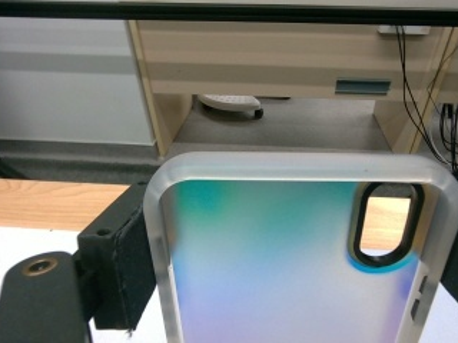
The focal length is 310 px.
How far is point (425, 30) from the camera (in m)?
1.100
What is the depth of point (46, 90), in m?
1.343
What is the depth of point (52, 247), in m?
0.282
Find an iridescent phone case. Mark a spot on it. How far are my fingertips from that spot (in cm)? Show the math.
Where the fingertips would meet: pixel (288, 189), depth ≈ 11.2 cm
Iridescent phone case: pixel (252, 215), depth ≈ 7.1 cm
Forward = object depth − fingertip depth = 7.1 − 11.2 = -4.1 cm
Right of the fingertips ≈ -1.1 cm
Down from the fingertips ≈ 0.3 cm
Distance = √(forward² + right² + down²) = √((-4.1)² + (-1.1)² + 0.3²) = 4.3 cm
